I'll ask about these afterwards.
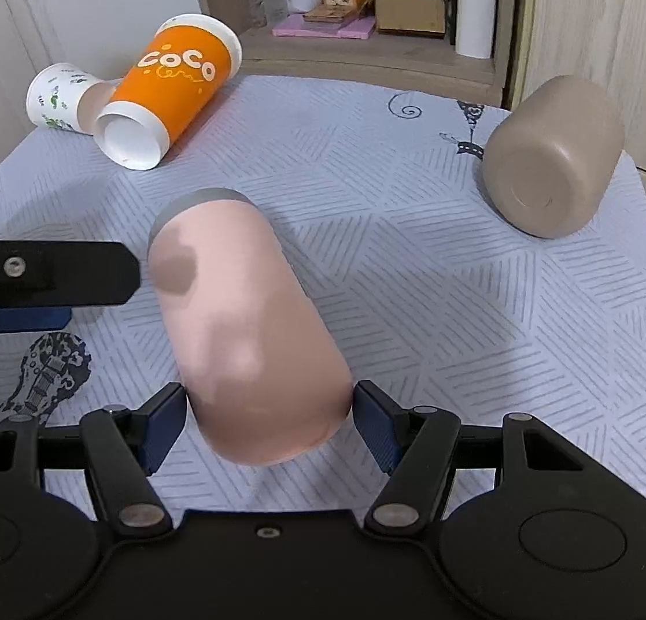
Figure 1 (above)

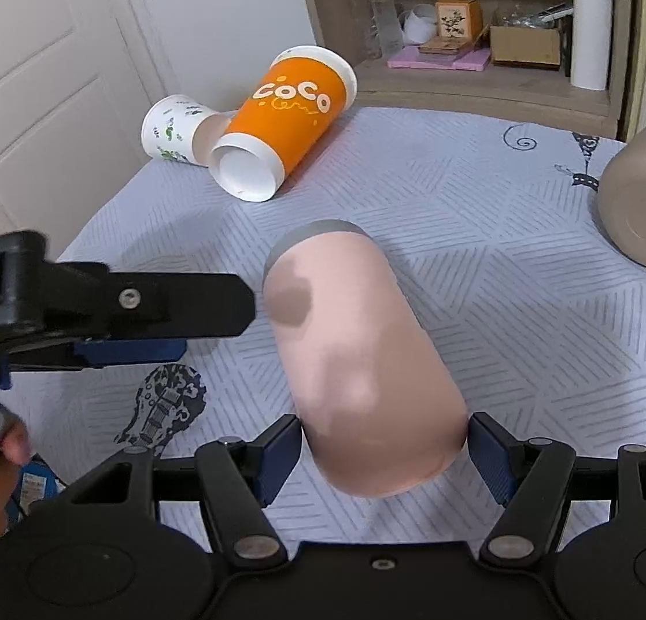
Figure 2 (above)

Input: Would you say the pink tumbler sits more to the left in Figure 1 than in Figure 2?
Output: yes
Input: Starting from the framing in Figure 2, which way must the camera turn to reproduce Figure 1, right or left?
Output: right
